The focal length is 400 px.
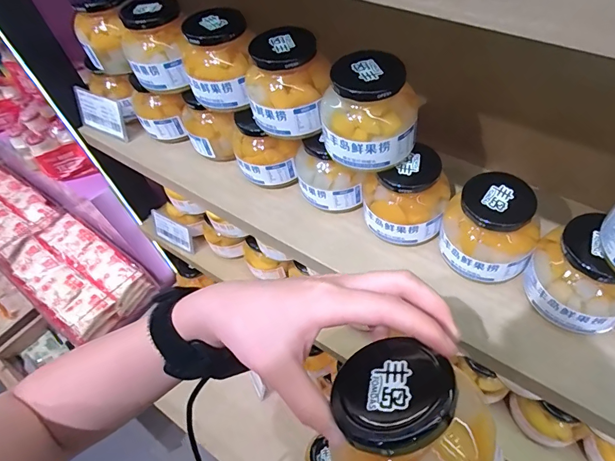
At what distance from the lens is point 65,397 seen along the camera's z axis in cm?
29.5

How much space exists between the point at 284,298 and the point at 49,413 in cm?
20.1

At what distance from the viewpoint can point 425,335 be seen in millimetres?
190

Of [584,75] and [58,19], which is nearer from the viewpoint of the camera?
[584,75]

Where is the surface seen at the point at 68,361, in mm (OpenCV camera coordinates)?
(-166, 92, 304)

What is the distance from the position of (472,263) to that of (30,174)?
1226mm

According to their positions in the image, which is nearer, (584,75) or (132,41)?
(584,75)

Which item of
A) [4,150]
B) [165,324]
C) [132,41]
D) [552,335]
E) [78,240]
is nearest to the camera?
[165,324]

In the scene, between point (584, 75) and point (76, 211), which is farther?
point (76, 211)

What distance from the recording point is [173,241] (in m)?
0.77

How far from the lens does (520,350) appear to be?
0.35 m

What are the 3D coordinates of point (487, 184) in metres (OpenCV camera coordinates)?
(0.166, -0.043, 0.357)

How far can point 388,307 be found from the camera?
0.20 metres

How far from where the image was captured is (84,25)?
51.6 centimetres

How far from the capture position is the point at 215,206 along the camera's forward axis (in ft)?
1.72

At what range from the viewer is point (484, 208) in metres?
0.35

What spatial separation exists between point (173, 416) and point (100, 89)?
1.860ft

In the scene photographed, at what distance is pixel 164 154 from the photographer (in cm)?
59.0

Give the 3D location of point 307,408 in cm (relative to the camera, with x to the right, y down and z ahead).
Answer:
(0.1, 9.2, 21.0)

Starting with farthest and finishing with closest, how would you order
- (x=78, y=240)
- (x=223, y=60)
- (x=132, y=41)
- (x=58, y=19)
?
(x=78, y=240), (x=58, y=19), (x=132, y=41), (x=223, y=60)

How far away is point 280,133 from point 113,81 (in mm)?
310

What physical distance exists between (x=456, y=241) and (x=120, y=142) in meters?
0.50

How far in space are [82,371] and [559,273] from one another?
1.253 feet
